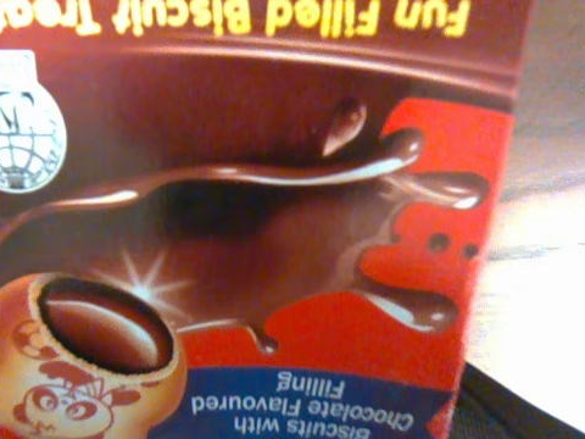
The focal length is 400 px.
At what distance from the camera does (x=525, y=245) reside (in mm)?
151

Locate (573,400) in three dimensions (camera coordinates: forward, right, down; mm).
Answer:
(193, 127, 83)

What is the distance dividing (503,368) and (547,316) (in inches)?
1.23

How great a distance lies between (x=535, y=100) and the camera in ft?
0.412

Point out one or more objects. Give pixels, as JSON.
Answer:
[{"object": "box", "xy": [233, 220]}]

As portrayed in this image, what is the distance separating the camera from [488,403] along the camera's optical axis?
66 mm

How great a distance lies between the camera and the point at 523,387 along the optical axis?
18.8 centimetres

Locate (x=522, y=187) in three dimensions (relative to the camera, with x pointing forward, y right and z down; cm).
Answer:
(14.0, 7.6, -1.1)

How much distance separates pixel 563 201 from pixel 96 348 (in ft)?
0.496

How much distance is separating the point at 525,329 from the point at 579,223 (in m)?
0.050

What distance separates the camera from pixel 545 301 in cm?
16.4

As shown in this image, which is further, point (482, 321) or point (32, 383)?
point (482, 321)

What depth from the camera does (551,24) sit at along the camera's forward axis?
116mm

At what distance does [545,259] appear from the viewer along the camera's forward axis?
0.506 feet

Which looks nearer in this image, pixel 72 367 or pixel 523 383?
pixel 72 367

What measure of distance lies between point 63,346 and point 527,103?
13.7 centimetres

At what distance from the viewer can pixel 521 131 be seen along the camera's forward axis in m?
0.130
